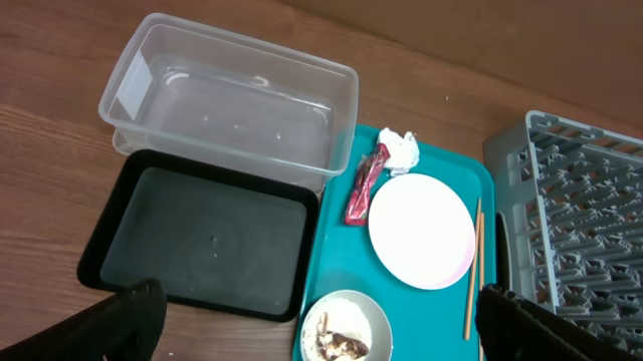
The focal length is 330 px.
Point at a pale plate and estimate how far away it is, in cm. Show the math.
Pixel: (420, 224)
Opposite edges: (421, 174), (421, 288)
Size in pixels = 288 - 174 = 114 px
Physical size: about 18.5 cm
Depth = focal length * physical size / size in pixels = 330 * 18.5 / 114 = 53.6 cm
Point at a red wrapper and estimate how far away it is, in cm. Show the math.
Pixel: (369, 169)
Opposite edges: (352, 225), (380, 143)
Size in pixels = sqrt((380 - 352)^2 + (225 - 143)^2) = 87 px
Physical size: about 13.6 cm
Depth = focal length * physical size / size in pixels = 330 * 13.6 / 87 = 51.6 cm
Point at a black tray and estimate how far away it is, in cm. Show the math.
Pixel: (206, 226)
Opposite edges: (101, 215), (308, 255)
Size in pixels = sqrt((308 - 101)^2 + (255 - 215)^2) = 211 px
Physical size: about 27.2 cm
Depth = focal length * physical size / size in pixels = 330 * 27.2 / 211 = 42.5 cm
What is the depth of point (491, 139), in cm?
62.5
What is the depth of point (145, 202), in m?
0.453
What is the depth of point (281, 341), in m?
0.432
